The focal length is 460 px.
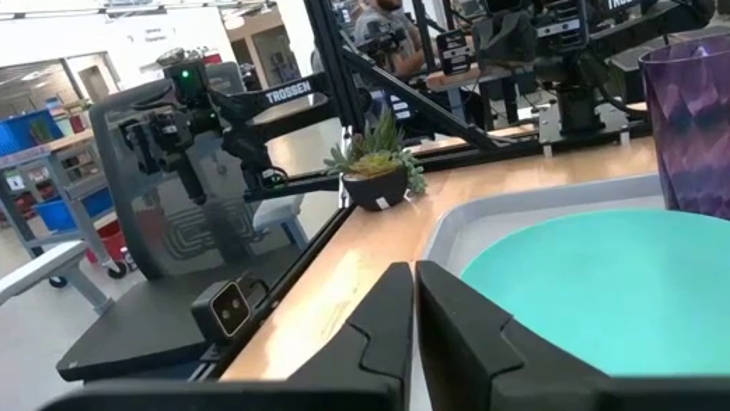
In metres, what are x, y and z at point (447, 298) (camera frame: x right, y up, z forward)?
(0.016, -0.018, 0.086)

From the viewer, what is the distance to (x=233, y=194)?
1.34 meters

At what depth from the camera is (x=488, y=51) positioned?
0.53m

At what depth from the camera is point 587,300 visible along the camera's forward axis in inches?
14.14

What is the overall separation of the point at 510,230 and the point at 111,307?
1297mm

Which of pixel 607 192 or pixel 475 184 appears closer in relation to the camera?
pixel 607 192

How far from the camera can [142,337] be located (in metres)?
1.16

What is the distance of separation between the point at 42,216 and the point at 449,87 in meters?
2.92

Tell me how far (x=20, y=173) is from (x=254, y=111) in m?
3.13

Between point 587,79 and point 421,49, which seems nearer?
point 587,79

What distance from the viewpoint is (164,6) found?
17.986 ft

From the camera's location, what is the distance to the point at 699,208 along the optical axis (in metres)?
0.39

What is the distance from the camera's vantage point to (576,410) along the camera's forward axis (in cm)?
4.1

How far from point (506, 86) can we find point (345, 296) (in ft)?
6.01

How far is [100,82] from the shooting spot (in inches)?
199.86

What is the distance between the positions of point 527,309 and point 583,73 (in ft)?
1.42

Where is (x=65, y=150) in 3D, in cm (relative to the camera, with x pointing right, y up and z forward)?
(-195.4, 35.6, 297.2)

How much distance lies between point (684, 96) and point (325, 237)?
1.515ft

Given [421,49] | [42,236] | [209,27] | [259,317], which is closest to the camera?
[259,317]

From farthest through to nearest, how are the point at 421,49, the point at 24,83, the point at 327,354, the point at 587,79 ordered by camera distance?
the point at 24,83 → the point at 421,49 → the point at 587,79 → the point at 327,354

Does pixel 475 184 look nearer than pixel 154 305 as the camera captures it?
Yes

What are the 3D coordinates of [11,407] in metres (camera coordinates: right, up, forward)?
(-1.541, -0.882, 1.983)

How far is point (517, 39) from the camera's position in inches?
21.07
